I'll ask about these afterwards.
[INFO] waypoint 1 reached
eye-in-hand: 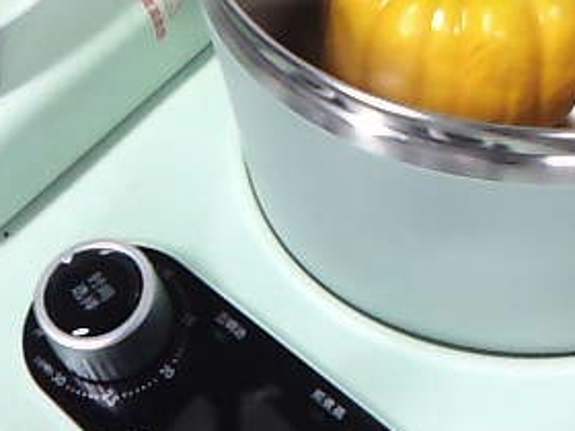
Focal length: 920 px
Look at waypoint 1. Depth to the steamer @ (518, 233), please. 19.0 centimetres
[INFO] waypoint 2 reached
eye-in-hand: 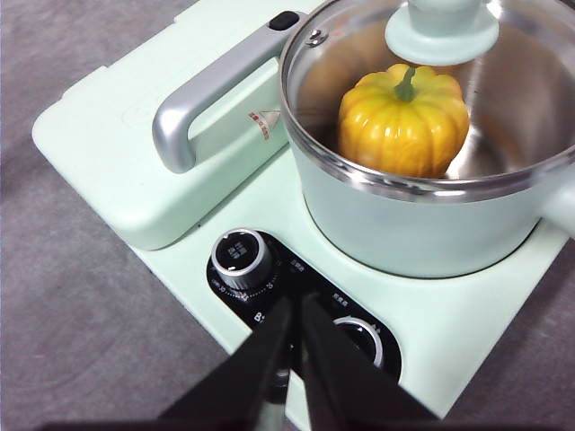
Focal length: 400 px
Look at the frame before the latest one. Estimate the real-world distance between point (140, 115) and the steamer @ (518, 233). 14.5 centimetres
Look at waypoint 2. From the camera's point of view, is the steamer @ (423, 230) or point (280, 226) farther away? point (280, 226)
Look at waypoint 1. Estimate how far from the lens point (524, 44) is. 24.0 centimetres
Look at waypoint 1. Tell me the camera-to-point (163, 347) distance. 24.4 centimetres
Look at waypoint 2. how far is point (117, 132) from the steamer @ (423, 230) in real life 22.7 centimetres
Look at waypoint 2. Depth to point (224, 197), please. 28.5 centimetres
